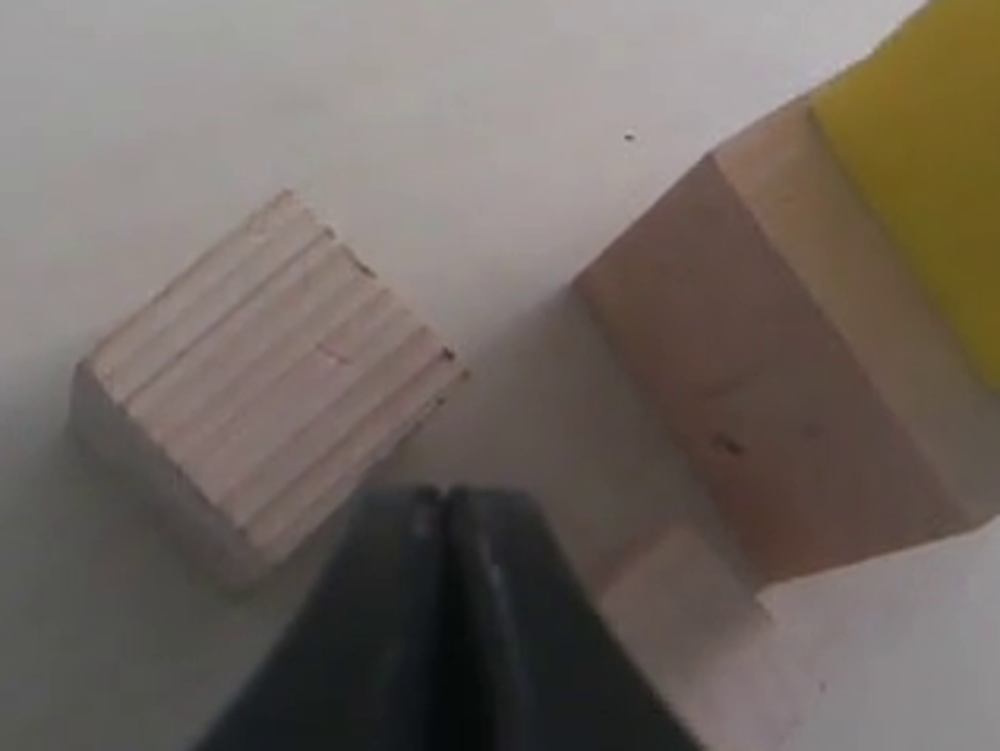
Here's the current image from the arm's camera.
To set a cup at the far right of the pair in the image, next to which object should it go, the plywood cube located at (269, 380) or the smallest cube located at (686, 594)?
the smallest cube
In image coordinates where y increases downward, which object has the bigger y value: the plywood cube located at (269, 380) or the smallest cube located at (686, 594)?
the smallest cube
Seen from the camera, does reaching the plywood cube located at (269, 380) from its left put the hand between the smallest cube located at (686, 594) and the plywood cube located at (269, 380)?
no
